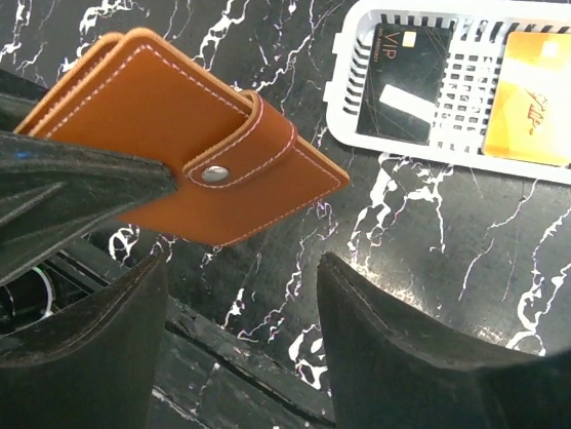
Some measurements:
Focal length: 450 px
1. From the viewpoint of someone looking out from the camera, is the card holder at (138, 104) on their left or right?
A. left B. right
A. left
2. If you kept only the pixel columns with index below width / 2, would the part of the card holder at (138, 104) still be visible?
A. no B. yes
B. yes
